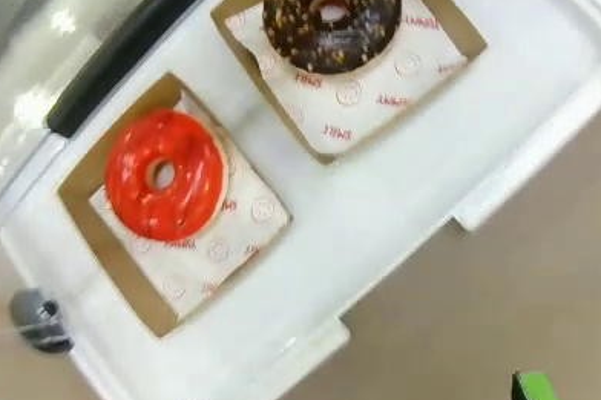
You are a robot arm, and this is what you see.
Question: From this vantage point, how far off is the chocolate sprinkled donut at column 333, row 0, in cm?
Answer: 34.4 cm.

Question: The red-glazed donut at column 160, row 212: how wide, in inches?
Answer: 3.4 in.

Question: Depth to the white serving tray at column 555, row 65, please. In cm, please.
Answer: 33.1 cm.

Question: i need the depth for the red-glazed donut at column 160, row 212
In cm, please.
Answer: 36.7 cm.

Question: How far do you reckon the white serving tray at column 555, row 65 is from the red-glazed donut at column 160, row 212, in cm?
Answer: 28.3 cm.

